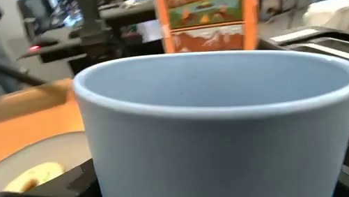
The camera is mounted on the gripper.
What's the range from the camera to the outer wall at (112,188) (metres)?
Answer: 0.060 m
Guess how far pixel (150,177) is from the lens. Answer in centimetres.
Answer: 4.9 cm
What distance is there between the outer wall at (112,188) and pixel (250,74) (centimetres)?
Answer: 7.5 cm
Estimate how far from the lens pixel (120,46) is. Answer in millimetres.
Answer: 658 mm
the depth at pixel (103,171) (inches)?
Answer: 2.4 in
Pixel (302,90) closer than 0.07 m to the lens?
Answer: no
